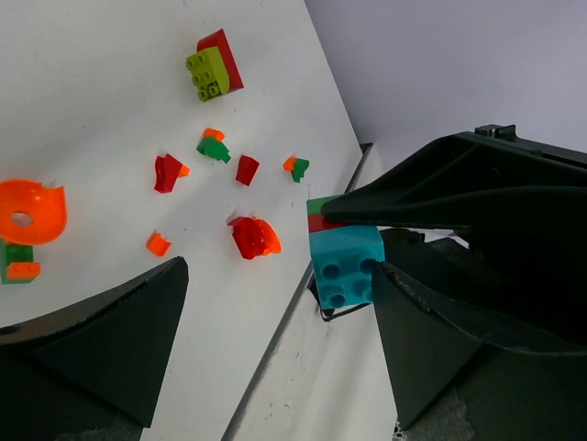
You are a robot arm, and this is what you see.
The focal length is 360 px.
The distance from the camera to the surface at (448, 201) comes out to 14.3 centimeters.
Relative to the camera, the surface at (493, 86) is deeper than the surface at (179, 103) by 23.2 centimeters.
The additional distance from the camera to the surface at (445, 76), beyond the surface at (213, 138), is 23.6 centimeters.
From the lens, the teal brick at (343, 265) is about 15.5 centimeters away.
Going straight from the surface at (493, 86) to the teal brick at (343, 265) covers 60.0 centimeters.
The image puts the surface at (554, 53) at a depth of 53.4 centimeters.
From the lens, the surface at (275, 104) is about 50.4 centimeters away.
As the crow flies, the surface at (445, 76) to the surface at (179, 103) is 47.4 centimeters.
